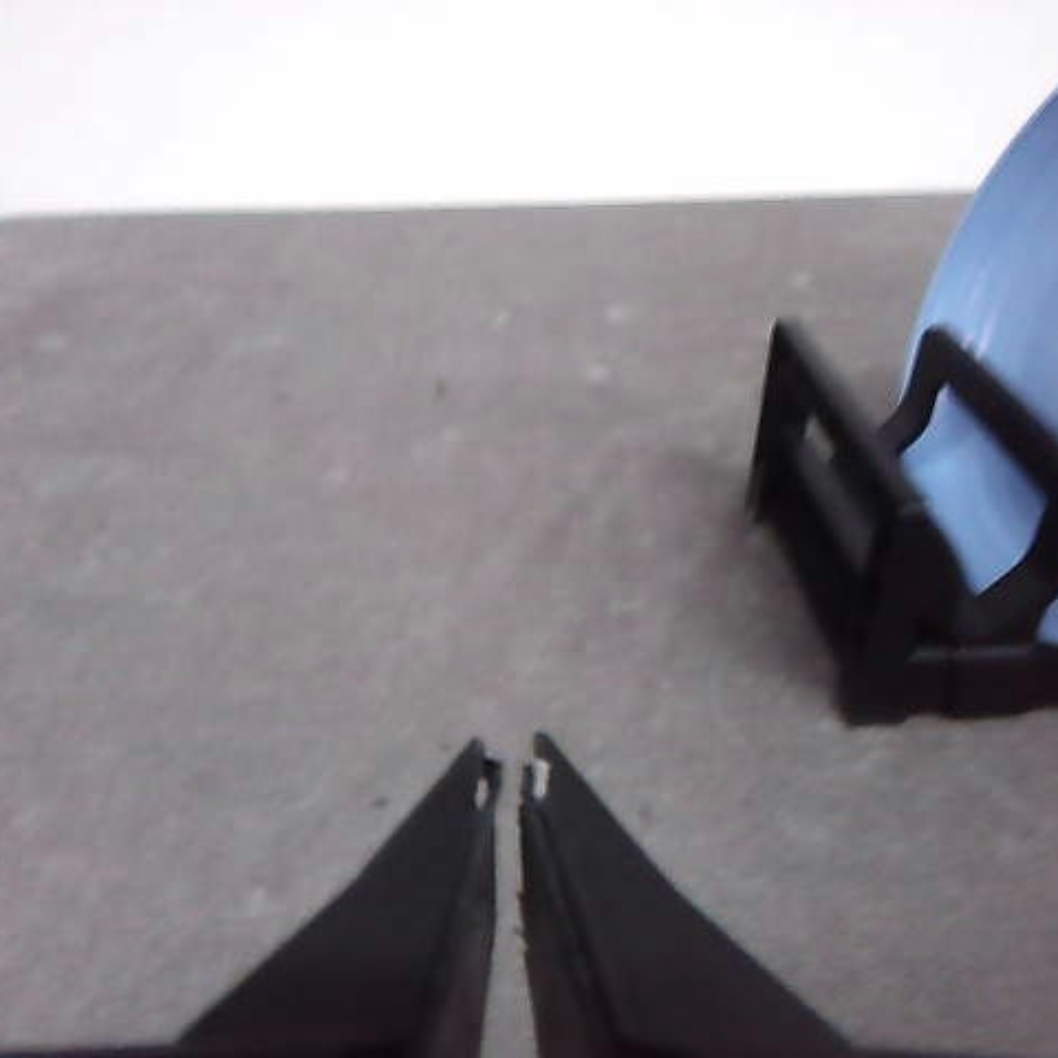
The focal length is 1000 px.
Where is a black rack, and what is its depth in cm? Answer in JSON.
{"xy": [924, 644], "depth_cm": 29.3}
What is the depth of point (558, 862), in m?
0.09
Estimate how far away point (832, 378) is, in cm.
31.6
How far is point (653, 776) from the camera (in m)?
0.28
